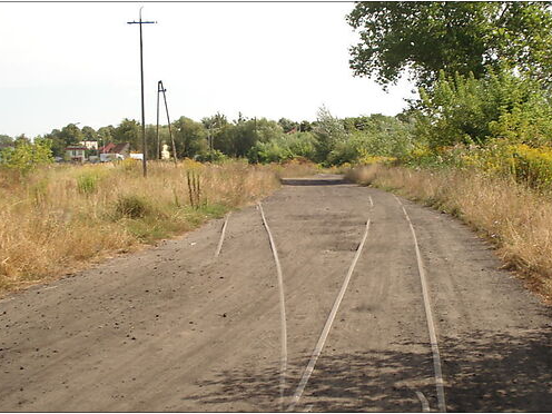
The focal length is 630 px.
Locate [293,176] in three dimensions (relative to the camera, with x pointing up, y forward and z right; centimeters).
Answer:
(301, 6198, 171)

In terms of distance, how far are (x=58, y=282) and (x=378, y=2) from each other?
40535 mm

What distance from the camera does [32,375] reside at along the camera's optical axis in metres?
6.21

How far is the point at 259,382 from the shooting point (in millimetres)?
5817

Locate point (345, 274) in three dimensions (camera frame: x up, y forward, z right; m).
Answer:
(-1.19, 11.07, 1.23)

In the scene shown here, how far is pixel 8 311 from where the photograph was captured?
8.88 metres

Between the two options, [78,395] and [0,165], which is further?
[0,165]

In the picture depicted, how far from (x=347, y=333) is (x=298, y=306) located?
1.49 metres

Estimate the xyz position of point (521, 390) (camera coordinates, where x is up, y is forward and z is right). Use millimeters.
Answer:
(-1621, 5512, 2173)

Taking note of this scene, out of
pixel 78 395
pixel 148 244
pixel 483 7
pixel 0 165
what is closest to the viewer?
pixel 78 395

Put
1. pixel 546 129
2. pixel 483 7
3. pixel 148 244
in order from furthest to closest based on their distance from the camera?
pixel 483 7 > pixel 546 129 > pixel 148 244

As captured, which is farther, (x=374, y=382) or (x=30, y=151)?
(x=30, y=151)

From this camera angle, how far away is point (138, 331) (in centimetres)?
776

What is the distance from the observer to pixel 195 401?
542cm

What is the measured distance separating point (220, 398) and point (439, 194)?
21.1 m

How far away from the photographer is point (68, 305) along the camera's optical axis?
915 cm

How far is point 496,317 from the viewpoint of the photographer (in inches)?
317

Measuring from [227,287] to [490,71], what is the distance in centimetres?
2302

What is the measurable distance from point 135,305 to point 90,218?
7.40 metres

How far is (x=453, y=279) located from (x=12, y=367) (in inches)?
274

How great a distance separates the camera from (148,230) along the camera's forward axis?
1626 cm

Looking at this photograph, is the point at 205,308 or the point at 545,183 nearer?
the point at 205,308

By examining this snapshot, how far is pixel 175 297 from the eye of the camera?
9.59 meters
